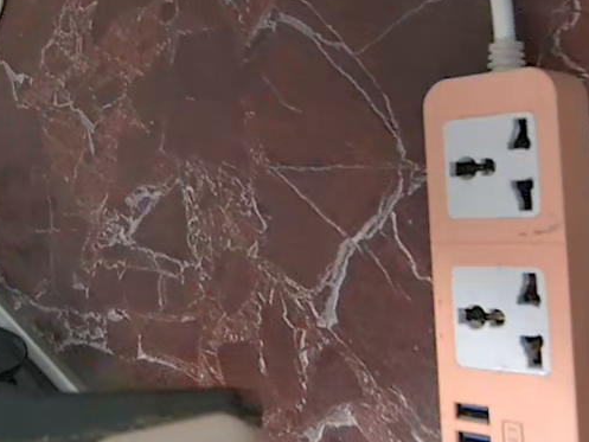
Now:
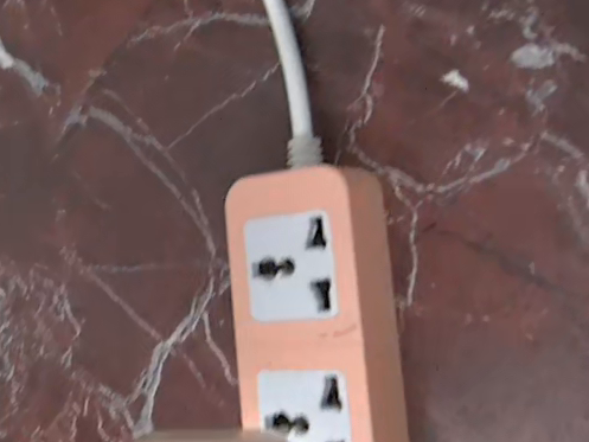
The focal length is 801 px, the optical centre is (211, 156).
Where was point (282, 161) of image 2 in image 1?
[483, 64]
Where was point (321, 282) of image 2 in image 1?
[523, 183]
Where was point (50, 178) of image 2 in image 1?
[239, 81]
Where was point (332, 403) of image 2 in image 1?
[530, 299]
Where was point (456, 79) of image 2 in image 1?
out of view
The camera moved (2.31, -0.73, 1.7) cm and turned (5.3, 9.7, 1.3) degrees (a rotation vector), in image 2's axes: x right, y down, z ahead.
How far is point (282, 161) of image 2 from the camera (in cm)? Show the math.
Same point in image 1: (483, 64)
Lens distortion: small, but non-square pixels can throw off triangulation
Depth by eye: about 31.6 cm
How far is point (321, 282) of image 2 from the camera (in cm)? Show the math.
Same point in image 1: (523, 183)
Lens distortion: small, but non-square pixels can throw off triangulation
Depth by eye: about 27.2 cm
